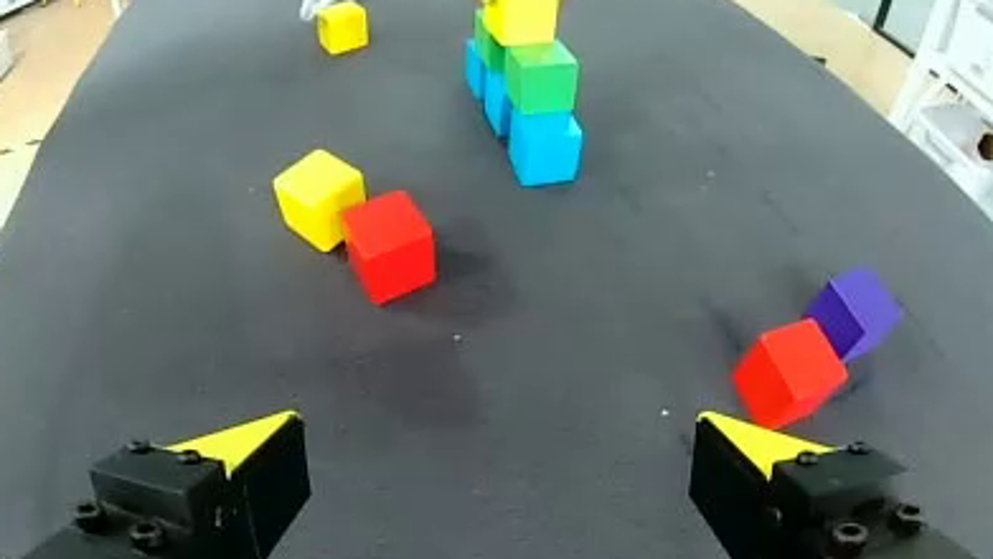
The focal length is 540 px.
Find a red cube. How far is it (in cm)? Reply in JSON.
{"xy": [387, 232], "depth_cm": 20.7}
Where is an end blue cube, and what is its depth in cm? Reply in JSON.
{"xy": [544, 143], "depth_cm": 26.5}
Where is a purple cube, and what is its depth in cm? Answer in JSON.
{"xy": [854, 308], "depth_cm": 19.6}
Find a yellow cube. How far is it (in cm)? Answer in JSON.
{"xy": [318, 186], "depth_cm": 22.3}
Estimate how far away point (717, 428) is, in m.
0.094
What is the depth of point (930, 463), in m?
0.167
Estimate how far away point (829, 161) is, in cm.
31.5
